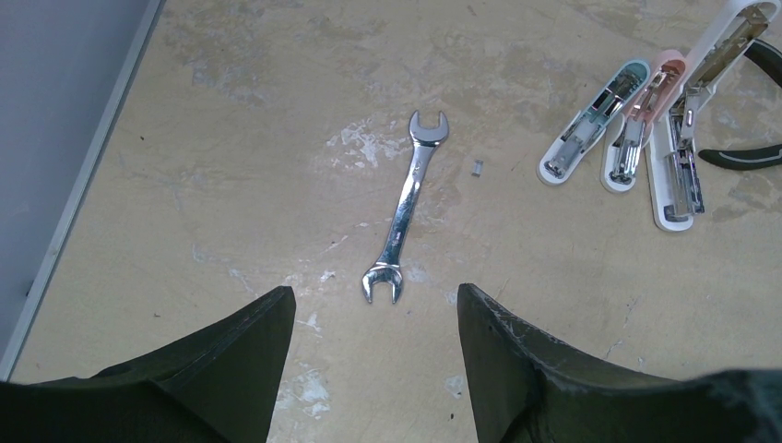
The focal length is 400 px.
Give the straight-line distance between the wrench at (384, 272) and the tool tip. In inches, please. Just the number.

6.9

